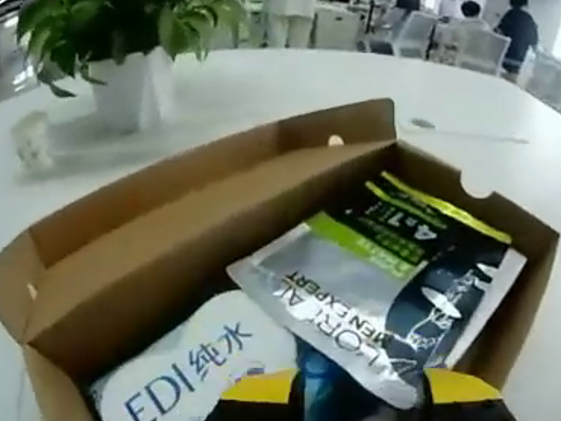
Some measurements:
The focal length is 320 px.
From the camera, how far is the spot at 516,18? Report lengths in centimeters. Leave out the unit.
220.0

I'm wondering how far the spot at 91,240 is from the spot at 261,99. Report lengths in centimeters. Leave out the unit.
39.6

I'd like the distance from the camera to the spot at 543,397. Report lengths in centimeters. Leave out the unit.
14.6

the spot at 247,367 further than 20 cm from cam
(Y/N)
N

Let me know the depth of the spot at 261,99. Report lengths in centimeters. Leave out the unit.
55.4

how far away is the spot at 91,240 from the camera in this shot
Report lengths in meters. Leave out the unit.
0.253

